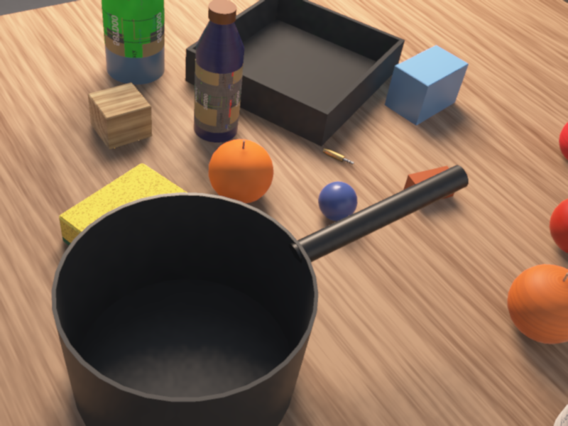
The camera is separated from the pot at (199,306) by 646 mm.
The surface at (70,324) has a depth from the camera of 562 mm.
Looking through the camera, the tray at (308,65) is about 958 mm away.
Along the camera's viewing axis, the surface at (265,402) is 501 mm out.
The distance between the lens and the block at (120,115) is 767 mm.
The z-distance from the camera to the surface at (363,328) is 655 mm.
